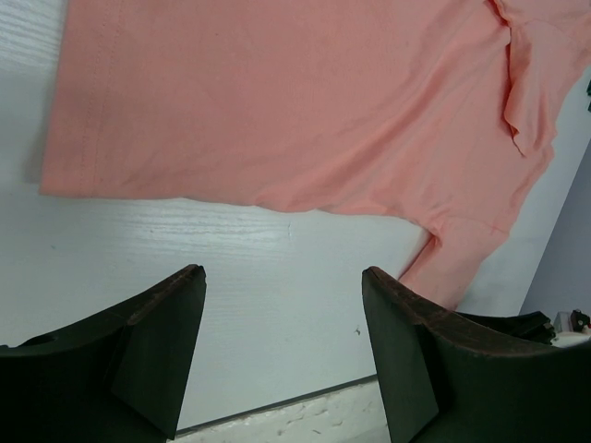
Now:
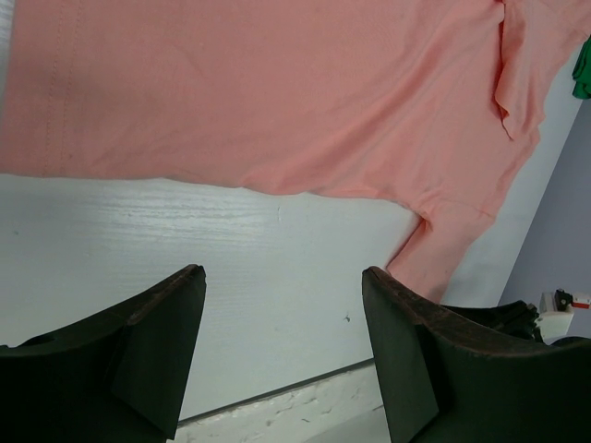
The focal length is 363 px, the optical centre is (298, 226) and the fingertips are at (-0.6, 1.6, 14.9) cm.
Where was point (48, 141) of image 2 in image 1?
[83, 167]
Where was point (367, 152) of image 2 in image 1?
[375, 171]
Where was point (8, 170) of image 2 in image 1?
[49, 192]
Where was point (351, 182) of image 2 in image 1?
[359, 199]
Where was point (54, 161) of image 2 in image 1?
[87, 184]
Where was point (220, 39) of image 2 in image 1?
[235, 73]
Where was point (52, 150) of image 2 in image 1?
[86, 175]
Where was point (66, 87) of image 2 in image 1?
[99, 120]
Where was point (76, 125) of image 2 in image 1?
[107, 153]
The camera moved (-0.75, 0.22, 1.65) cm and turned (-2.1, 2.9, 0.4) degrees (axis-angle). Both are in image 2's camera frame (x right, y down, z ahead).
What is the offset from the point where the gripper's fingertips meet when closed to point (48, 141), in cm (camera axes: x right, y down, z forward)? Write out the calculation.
In image 1: (83, 167)
Lens distortion: small
With the camera's turn undone = (83, 167) rotated by (2.1, -2.9, -0.4) degrees = (55, 153)
Shift in y = 153 - 141 = 12 px
Pixels from centre = 153 - 226 = -73 px
Depth = (focal length · move down - pixels from centre · move ahead) / shift = (363 · 0.22 - (-73) · 1.65) / 12 = (79.86 - (-120.45)) / 12 = 200.31 / 12 = 16.7 cm
Right of the camera ≈ -11.7 cm
Down from the camera ≈ -4.0 cm
Offset = (right, down, depth) - fingertips = (-11.7, -4.0, 16.7) - (-0.6, 1.6, 14.9) = (-11.1, -5.6, 1.8) cm
Would closing now pinch that exact spot? no
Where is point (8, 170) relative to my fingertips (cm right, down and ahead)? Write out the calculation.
In image 1: (49, 192)
Lens distortion: small
With the camera's turn undone = (49, 192) rotated by (2.1, -2.9, -0.4) degrees = (20, 179)
Shift in x = 20 - 8 = 12 px
Pixels from centre = 20 - 298 = -278 px
Depth = (focal length · move right - pixels from centre · move ahead) / shift = (363 · (-0.75) - (-278) · 1.65) / 12 = (-272.25 - (-458.7)) / 12 = 186.45 / 12 = 15.5 cm
Right of the camera ≈ -12.5 cm
Down from the camera ≈ -2.5 cm
Offset = (right, down, depth) - fingertips = (-12.5, -2.5, 15.5) - (-0.6, 1.6, 14.9) = (-11.9, -4.1, 0.6) cm
Would closing now pinch that exact spot? no
